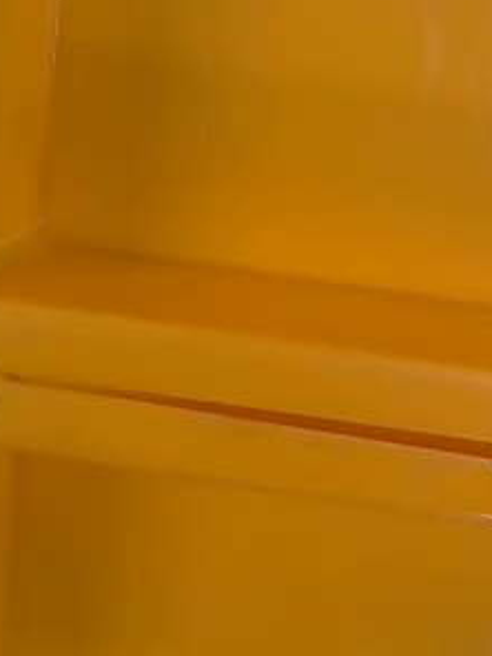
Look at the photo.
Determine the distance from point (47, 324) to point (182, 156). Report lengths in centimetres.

7.6 cm.

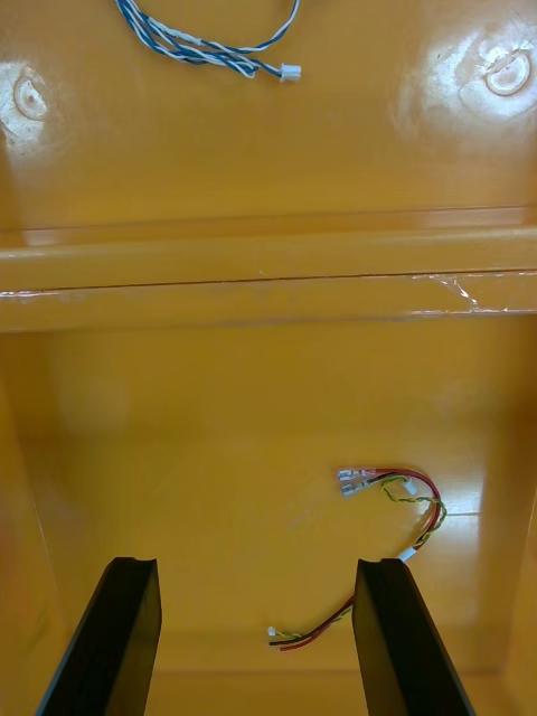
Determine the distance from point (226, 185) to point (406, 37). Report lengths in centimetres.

9.7 cm.

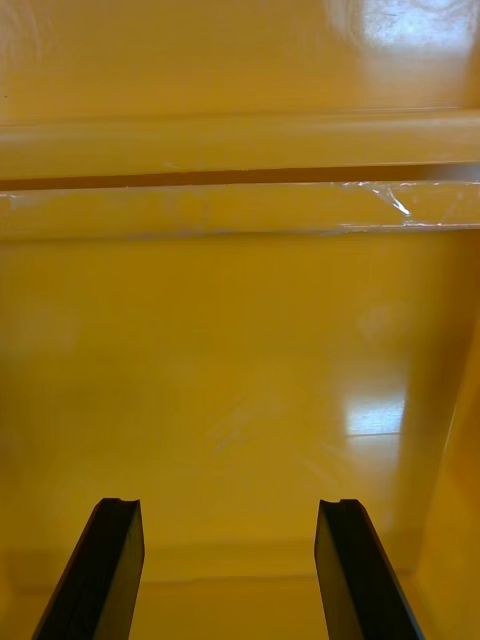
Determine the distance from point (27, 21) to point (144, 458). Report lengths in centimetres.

22.6 cm.

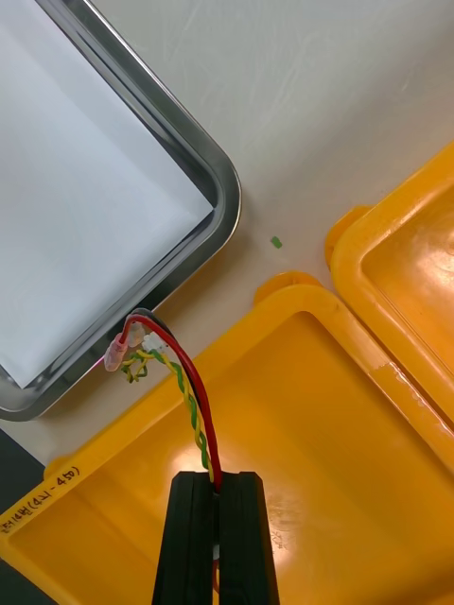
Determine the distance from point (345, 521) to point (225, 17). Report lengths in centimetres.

37.8 cm.

